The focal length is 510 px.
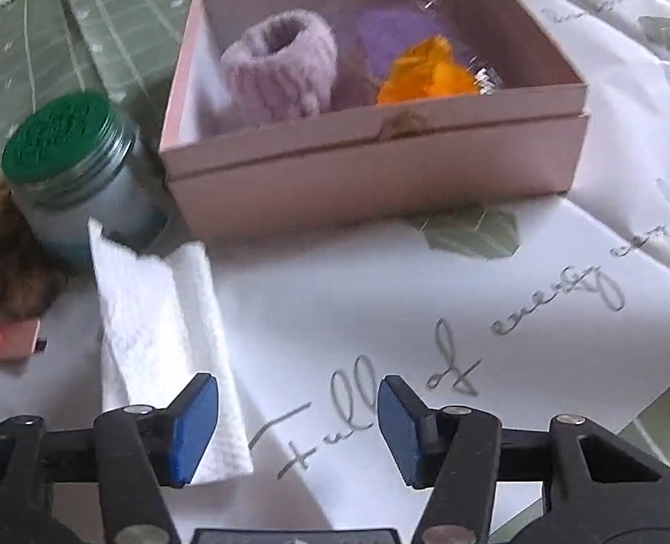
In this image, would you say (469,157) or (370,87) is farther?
(370,87)

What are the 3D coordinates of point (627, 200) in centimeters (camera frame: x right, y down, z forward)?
(15.1, -3.5, 23.6)

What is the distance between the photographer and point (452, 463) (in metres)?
0.08

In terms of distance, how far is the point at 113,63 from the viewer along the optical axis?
387mm

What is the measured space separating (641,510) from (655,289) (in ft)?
0.53

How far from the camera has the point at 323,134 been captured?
21.0 cm

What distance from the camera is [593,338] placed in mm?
185

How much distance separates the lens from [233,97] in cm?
27.2

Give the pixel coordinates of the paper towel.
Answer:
[160,330]

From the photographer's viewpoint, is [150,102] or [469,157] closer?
[469,157]

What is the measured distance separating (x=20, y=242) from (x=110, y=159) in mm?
81

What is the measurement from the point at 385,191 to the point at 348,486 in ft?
0.42

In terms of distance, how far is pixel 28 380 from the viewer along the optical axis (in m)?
0.22

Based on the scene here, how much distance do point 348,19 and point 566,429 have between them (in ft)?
1.02

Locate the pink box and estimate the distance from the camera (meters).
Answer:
(379,156), 0.221 meters

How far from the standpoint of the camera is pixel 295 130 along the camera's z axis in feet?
0.68

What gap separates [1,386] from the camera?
0.725ft

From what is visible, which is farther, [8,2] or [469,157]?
[8,2]

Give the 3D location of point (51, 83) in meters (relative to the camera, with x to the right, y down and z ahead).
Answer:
(-0.245, -0.165, 0.384)
